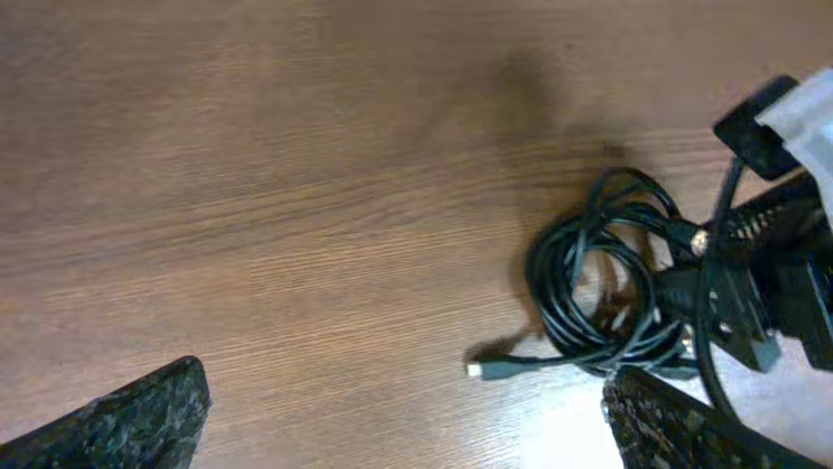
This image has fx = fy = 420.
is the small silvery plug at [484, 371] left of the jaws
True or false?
false
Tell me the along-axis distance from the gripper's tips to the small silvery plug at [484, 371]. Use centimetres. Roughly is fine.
about 14 centimeters
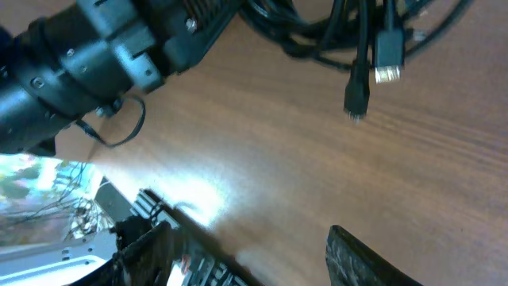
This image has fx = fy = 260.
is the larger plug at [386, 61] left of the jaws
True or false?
false
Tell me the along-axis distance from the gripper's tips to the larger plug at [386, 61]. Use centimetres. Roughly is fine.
about 8 centimeters
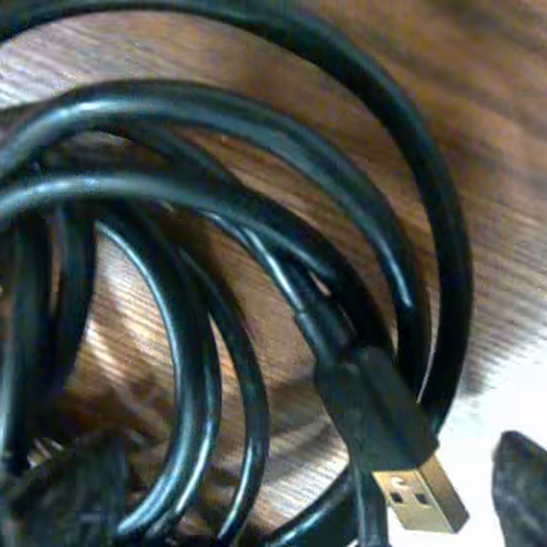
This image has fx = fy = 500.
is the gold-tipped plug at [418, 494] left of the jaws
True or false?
false
